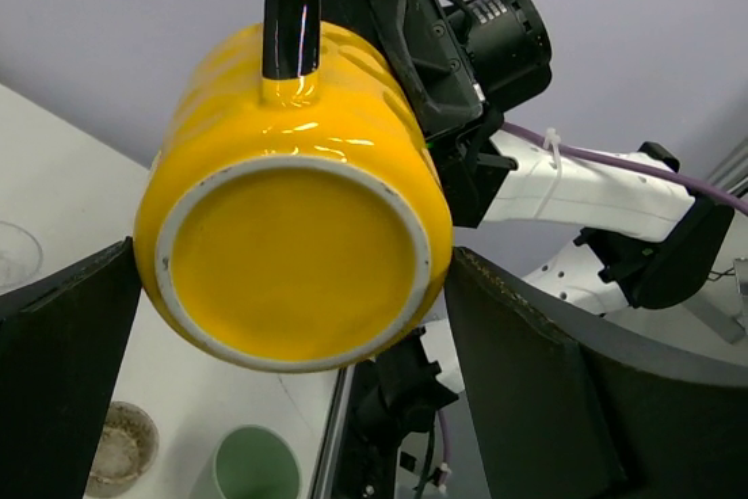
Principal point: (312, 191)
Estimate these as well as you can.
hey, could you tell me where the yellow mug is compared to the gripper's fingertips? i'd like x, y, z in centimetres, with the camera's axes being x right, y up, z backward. (0.2, 0.9, 2.5)
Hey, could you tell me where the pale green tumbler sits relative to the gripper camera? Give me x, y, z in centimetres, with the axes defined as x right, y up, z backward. (-5.5, -25.2, -46.6)
